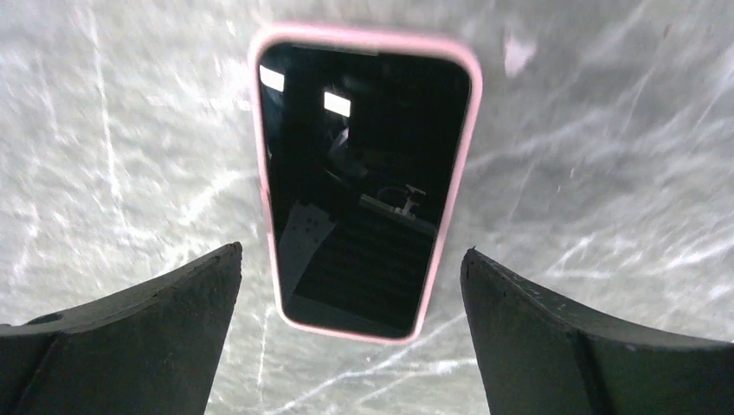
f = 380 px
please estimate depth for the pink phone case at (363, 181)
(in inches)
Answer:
5.8 in
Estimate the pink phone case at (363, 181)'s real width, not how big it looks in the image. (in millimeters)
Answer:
80 mm
